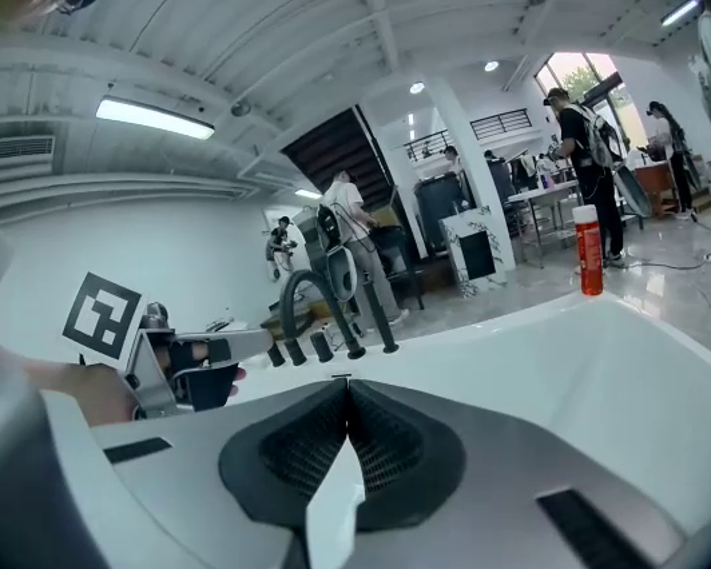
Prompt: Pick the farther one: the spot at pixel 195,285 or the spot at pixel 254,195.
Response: the spot at pixel 254,195

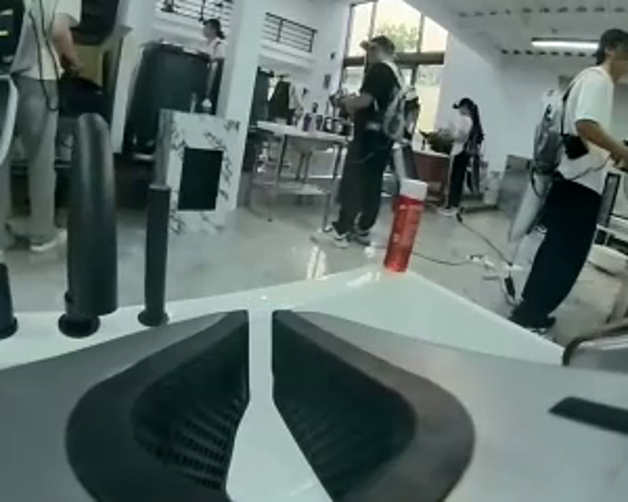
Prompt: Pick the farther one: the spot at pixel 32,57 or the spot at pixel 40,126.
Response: the spot at pixel 40,126

